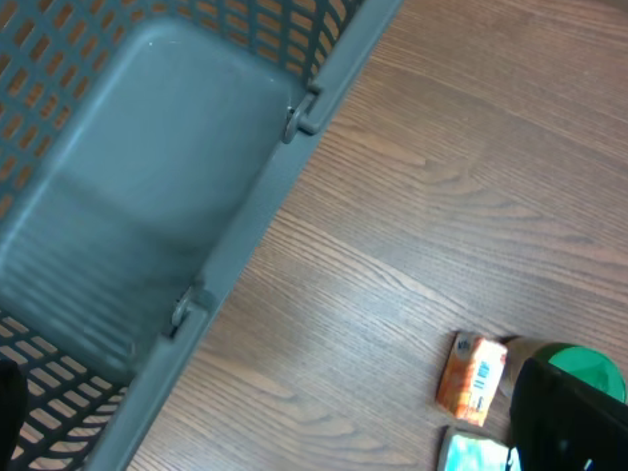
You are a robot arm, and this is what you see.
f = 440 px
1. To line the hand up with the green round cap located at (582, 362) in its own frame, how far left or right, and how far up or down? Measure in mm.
It's 265 mm to the right and 176 mm down.
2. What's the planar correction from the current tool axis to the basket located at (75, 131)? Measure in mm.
To line the gripper up with the basket located at (75, 131) in its own frame, it should move 195 mm to the left and 35 mm down.
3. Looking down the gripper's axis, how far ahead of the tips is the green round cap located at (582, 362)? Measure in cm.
Around 19.7 cm to go.
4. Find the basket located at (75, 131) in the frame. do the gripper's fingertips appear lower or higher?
The gripper's fingertips are lower in the frame.
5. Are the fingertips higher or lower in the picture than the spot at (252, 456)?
The fingertips are higher in the picture.
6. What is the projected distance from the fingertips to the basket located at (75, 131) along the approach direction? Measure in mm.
Something like 393 mm.
